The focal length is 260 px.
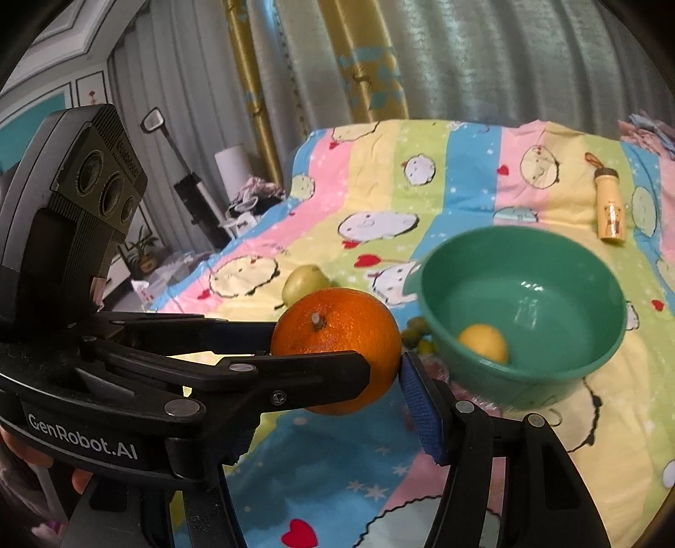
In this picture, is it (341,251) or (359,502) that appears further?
(341,251)

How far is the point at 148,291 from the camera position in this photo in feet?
2.717

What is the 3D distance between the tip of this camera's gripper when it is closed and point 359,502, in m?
0.118

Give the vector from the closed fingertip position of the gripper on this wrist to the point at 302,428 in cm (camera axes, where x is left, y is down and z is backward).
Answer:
(3.0, 8.6, -7.4)

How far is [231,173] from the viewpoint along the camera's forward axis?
3.631 feet

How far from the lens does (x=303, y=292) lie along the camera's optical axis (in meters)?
0.322

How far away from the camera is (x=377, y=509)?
0.430 feet

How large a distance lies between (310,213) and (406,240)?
0.299 m

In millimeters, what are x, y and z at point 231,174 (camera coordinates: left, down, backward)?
(506, -554, -1112)

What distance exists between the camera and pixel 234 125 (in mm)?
1134

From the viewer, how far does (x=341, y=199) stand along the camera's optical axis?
2.131ft

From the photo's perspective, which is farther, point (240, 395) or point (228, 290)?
point (228, 290)

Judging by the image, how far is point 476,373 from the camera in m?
0.164

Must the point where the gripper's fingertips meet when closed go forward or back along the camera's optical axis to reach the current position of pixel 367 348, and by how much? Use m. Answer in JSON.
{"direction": "back", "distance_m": 0.027}

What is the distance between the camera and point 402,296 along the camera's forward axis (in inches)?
12.69

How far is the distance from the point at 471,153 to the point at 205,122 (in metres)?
1.444

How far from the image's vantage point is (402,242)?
0.437 m

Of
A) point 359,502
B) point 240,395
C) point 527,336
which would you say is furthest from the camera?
point 527,336

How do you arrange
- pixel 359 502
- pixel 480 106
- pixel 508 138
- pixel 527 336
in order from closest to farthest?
1. pixel 359 502
2. pixel 527 336
3. pixel 508 138
4. pixel 480 106

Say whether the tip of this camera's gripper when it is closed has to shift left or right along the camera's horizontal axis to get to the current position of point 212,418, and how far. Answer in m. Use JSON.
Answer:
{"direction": "left", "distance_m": 0.026}

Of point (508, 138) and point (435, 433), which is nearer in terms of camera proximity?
point (435, 433)

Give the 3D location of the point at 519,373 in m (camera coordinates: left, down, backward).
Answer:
(-0.119, 0.055, -0.131)

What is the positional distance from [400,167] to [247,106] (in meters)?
0.995

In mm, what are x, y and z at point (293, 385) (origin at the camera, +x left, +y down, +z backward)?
(12, 28, -70)

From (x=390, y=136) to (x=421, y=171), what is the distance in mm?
125

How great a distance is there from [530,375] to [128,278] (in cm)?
243.8

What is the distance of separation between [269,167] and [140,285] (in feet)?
2.725
